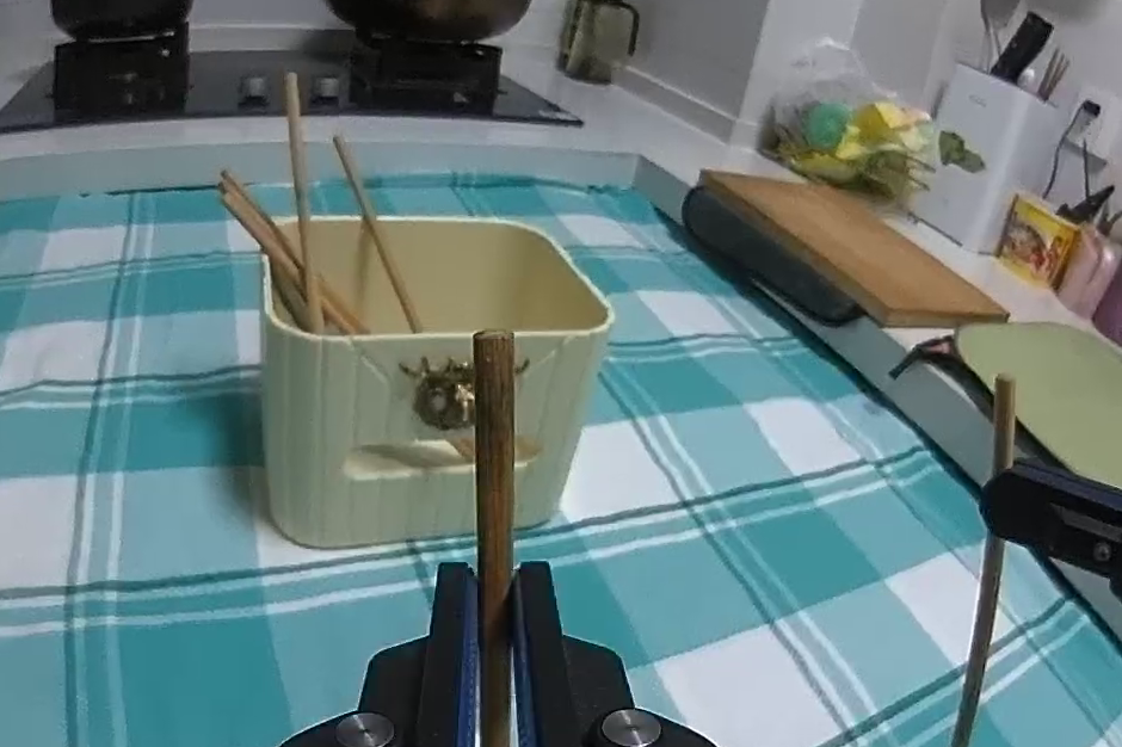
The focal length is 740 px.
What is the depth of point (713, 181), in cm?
75.2
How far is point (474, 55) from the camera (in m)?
0.970
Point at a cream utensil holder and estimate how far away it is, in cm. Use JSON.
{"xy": [369, 423], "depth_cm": 32.0}
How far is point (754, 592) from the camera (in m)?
0.379
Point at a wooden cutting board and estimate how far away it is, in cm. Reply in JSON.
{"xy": [906, 289], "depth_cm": 58.8}
